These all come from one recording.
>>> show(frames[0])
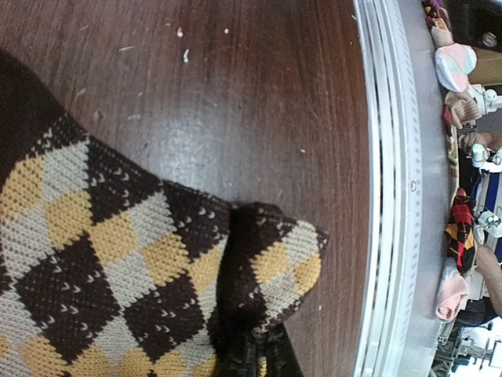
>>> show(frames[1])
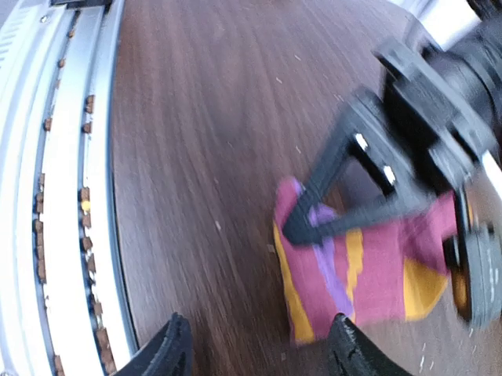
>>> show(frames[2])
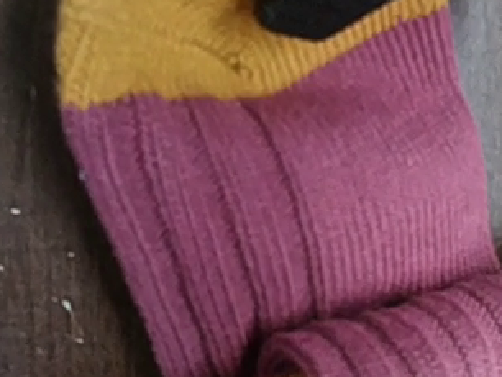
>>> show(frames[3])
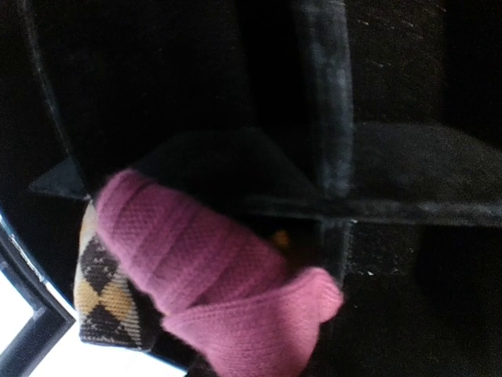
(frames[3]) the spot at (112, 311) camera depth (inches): 3.6
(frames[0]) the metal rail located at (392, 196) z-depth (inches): 7.8
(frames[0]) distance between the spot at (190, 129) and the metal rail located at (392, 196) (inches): 7.0
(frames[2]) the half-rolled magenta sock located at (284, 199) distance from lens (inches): 3.4
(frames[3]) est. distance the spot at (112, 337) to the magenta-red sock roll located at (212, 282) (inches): 2.9
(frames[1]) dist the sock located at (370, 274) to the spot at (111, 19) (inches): 11.9
